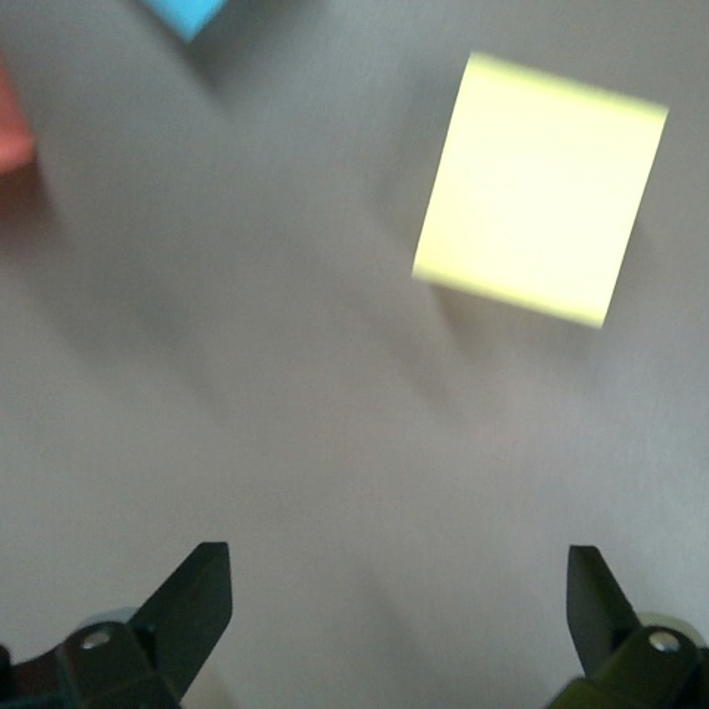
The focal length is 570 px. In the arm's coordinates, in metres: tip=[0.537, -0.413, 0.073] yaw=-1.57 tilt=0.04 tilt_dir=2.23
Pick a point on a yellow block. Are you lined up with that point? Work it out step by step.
Yellow block: at (545, 163)
Going straight down, the gripper lands at: (416, 485)
Offset right in the picture ~ 0.045 m
Offset up in the picture ~ 0.118 m
Picture right, in the arm's axes = (cos(yaw), sin(yaw)) = (cos(-1.57), sin(-1.57)) = (0.001, -1.000)
Picture up, in the arm's axes = (-sin(yaw), cos(yaw)) = (1.000, 0.001)
Move = offset right * picture right + offset up * picture up = 0.045 * (0.001, -1.000) + 0.118 * (1.000, 0.001) = (0.118, -0.045) m
New position = tip + move = (0.537, -0.413) + (0.118, -0.045) = (0.655, -0.458) m
Length of the move = sqrt(0.118**2 + (-0.045)**2) = 0.126 m
Lined up (within 0.02 m)? 0.126 >= 0.02, so no
